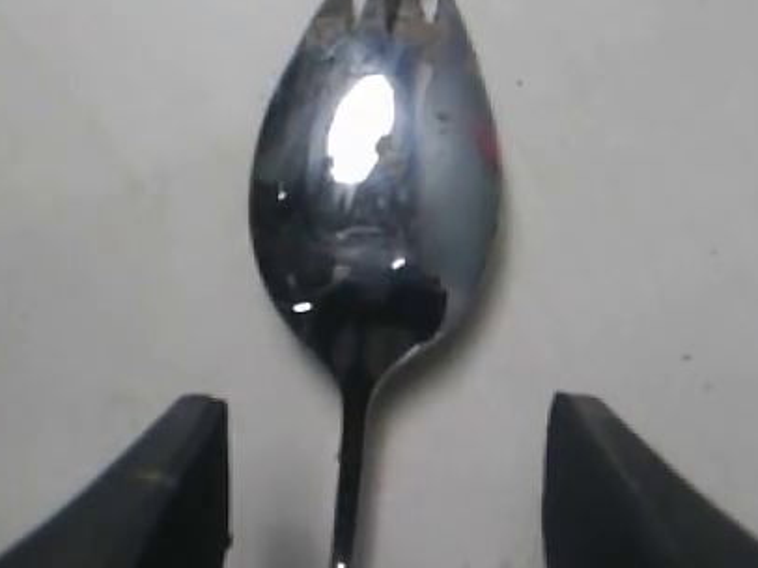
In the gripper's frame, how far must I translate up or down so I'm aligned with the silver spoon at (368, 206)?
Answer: 2.5 centimeters up
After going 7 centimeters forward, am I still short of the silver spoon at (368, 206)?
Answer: No
